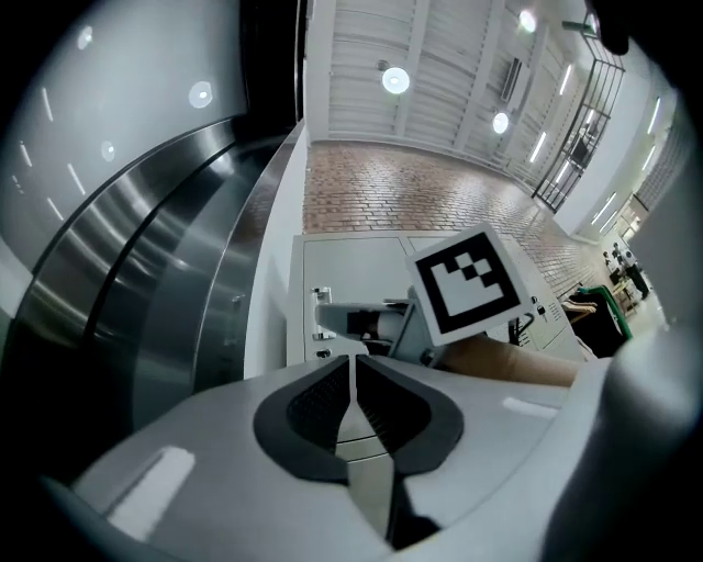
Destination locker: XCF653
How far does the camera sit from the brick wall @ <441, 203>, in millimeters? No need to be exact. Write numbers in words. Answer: one thousand four hundred ninety millimetres
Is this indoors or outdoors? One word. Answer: Indoors
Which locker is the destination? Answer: The destination locker is XCF653.
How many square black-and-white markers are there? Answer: There is one square black-and-white marker.
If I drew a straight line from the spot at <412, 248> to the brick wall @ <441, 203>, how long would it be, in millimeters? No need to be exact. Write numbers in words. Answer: one thousand four hundred sixty-four millimetres
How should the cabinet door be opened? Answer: Grip its handle and pull gently.
